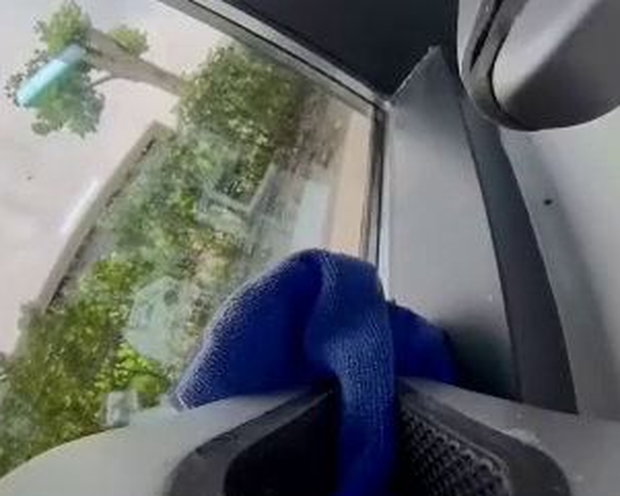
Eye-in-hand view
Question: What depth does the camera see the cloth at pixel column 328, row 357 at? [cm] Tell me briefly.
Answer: Estimated at 9.8 cm.

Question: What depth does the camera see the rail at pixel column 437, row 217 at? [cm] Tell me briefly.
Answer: Estimated at 16.4 cm.

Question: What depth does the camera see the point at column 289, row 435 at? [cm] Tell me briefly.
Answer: Estimated at 7.3 cm.

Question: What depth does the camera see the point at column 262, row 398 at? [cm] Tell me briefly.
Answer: Estimated at 8.6 cm.

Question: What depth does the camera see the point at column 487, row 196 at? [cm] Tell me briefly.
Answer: Estimated at 13.3 cm.

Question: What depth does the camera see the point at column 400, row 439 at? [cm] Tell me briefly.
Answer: Estimated at 8.8 cm.

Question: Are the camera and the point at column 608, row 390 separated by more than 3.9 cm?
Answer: Yes.

